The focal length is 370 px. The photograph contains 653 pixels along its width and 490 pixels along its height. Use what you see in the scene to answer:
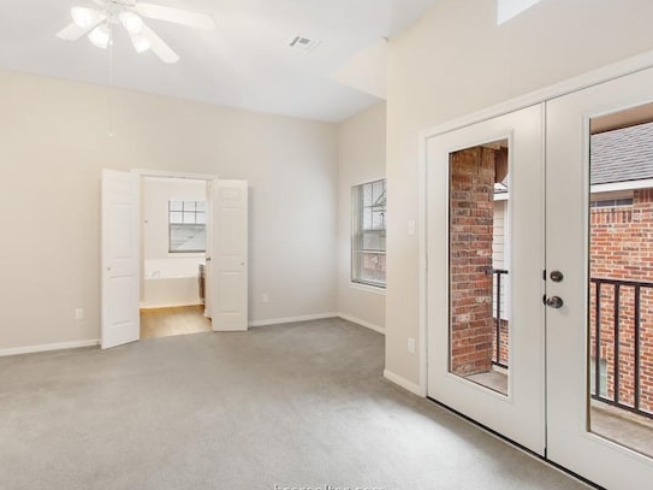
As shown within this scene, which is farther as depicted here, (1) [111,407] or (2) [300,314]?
(2) [300,314]

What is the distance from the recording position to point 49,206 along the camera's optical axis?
423 centimetres

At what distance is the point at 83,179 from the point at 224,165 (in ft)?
5.61

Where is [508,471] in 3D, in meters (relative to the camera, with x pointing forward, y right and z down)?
(1.94, 0.97, 1.21)

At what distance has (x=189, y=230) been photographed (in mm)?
7924

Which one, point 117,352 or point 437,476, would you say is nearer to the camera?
point 437,476

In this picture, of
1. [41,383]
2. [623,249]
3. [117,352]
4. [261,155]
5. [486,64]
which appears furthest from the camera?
[261,155]

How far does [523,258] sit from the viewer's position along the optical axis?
2154mm

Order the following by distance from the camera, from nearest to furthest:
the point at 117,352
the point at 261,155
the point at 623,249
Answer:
the point at 623,249
the point at 117,352
the point at 261,155

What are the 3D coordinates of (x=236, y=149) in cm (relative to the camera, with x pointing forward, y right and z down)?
(530, -131, -138)

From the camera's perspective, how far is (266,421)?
2.52 m

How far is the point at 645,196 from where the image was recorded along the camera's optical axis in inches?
72.6

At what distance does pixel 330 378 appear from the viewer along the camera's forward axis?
3.30 m

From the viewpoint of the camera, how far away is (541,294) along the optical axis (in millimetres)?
2054

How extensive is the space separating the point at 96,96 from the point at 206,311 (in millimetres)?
3436

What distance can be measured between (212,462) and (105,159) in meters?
3.93

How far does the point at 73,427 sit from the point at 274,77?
12.4 ft

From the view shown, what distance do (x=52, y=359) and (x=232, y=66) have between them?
3652 mm

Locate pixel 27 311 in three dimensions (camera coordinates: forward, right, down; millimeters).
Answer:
(4137, -3369, 743)

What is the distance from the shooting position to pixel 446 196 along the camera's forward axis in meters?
2.66

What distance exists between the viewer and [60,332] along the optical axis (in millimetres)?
4291

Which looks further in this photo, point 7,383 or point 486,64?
point 7,383

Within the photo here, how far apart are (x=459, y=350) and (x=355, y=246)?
3.18m
